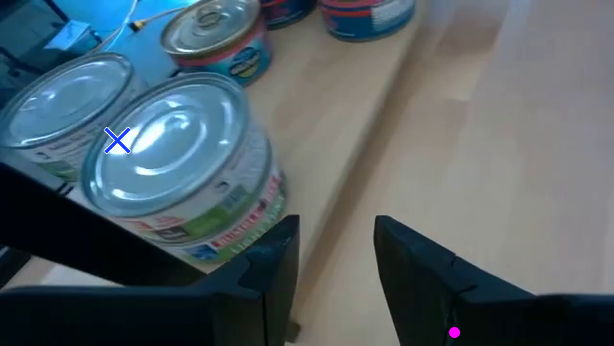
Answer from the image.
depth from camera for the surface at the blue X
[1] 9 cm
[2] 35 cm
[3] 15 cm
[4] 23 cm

[3] 15 cm

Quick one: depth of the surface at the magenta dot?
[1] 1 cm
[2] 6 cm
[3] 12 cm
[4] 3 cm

[2] 6 cm

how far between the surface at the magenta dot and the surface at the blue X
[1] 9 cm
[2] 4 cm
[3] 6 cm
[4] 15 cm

[4] 15 cm

